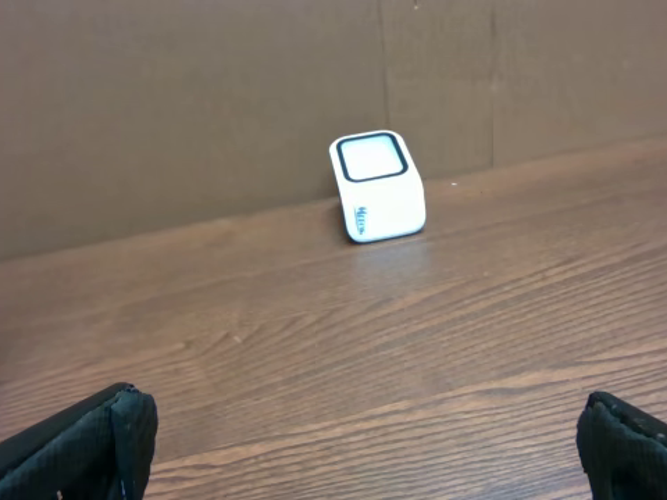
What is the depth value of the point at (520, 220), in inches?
I'd say 19.4 in.
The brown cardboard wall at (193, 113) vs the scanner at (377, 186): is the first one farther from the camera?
Yes
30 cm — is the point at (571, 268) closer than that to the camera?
No
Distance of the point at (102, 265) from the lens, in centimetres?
Estimated at 56.2 cm.
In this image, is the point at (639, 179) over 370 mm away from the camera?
Yes
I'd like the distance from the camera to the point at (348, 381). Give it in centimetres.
Looks like 33.2 cm.
